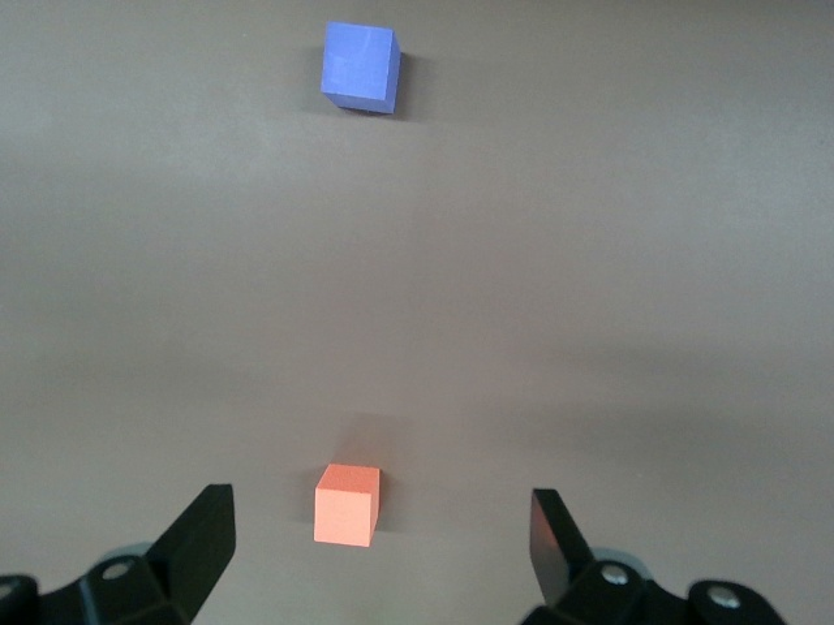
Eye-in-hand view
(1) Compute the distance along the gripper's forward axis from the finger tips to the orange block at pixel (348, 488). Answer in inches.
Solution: About 14.2 in.
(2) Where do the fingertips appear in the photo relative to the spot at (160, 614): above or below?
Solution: Above.
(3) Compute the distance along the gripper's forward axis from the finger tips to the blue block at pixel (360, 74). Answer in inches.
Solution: About 12.4 in.
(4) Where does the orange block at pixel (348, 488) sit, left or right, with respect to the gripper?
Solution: Left.
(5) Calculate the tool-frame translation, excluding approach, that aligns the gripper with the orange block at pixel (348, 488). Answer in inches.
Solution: Left by 2.5 in, then down by 6.7 in.
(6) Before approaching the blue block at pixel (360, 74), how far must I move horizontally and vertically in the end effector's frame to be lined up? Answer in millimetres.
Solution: Left by 40 mm, then up by 239 mm.
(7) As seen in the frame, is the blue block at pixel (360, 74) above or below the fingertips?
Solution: Above.
